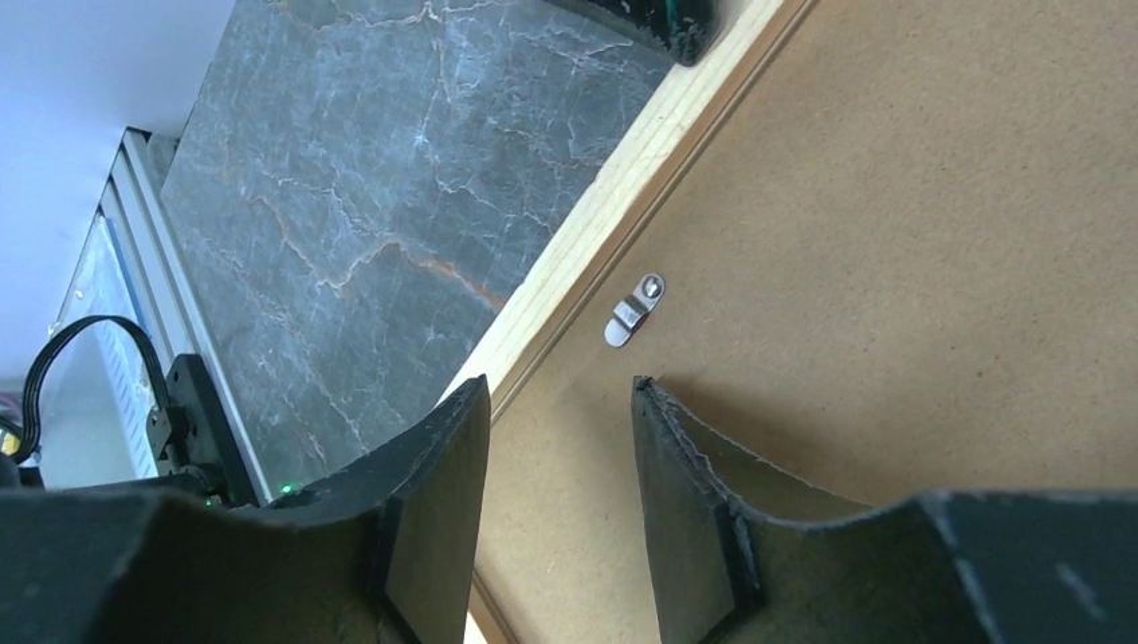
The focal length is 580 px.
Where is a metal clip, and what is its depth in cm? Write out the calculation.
Location: (634, 307)
Edge pixels: (606, 340), (662, 279)
Size in the image = √((662 − 606)² + (340 − 279)²) = 83 px
Actual size ≈ 2.3 cm
Distance from the camera = focal length × actual size / size in the image = 580 × 2.3 / 83 = 16.1 cm
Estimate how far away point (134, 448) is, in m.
0.383
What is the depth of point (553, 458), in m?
0.174
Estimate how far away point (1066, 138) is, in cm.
10.7
